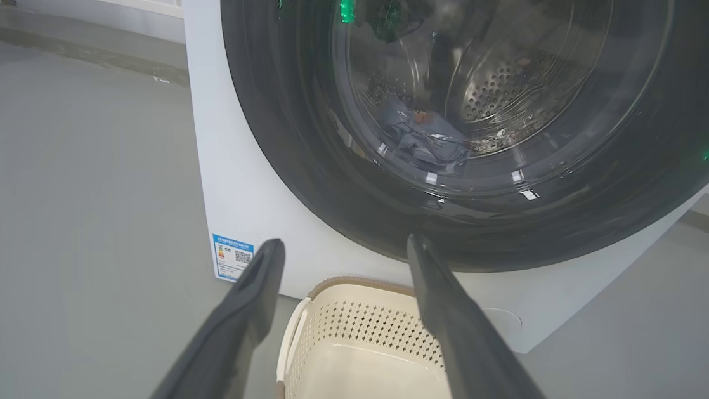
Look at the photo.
the low ledge @ <75, 39> camera depth (m)	0.994
the spot at <678, 102> camera depth (m)	0.248
the small blue label @ <232, 256> camera depth (m)	0.491
the spot at <172, 152> camera depth (m)	0.781
the spot at <280, 222> camera depth (m)	0.429
the spot at <565, 300> camera depth (m)	0.443
the low ledge @ <75, 39> ↔ the small blue label @ <232, 256> distance (m)	1.116
the spot at <68, 243> vs the spot at <614, 326> farther	spot at <614, 326>
